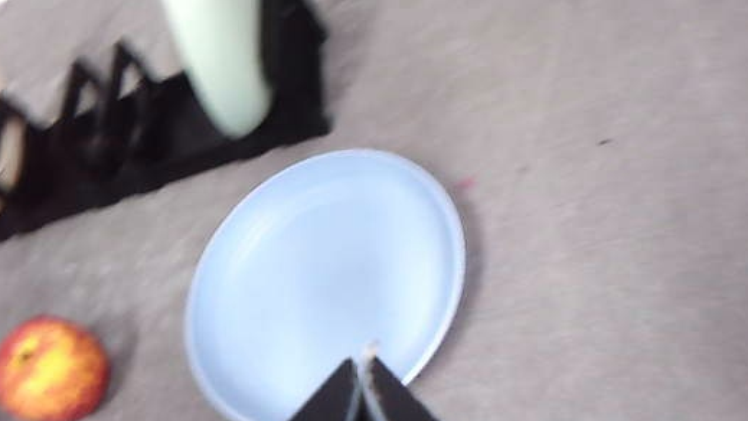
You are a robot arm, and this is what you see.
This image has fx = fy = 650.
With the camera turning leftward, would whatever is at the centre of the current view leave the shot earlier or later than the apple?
earlier

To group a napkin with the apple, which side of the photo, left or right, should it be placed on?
left

